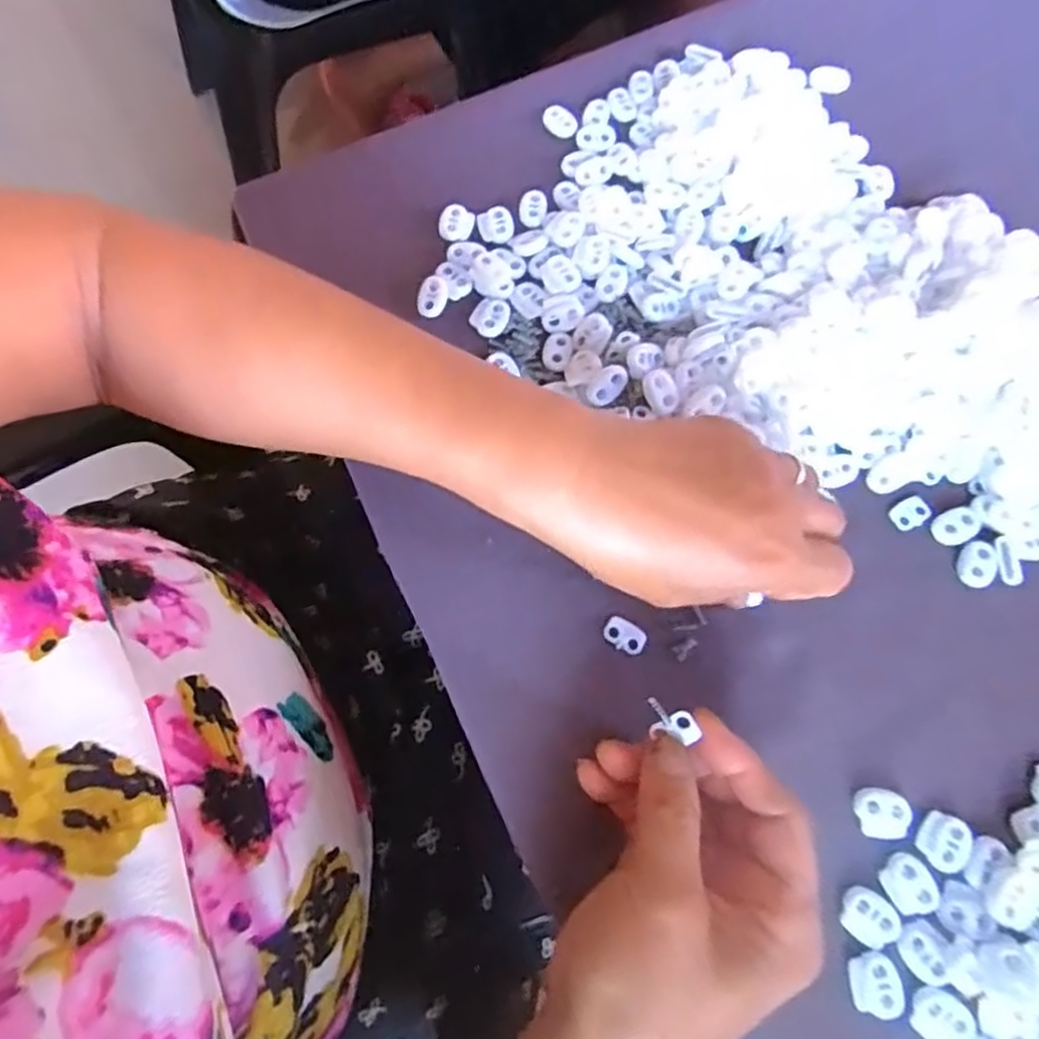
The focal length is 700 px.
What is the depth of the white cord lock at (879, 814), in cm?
30.2
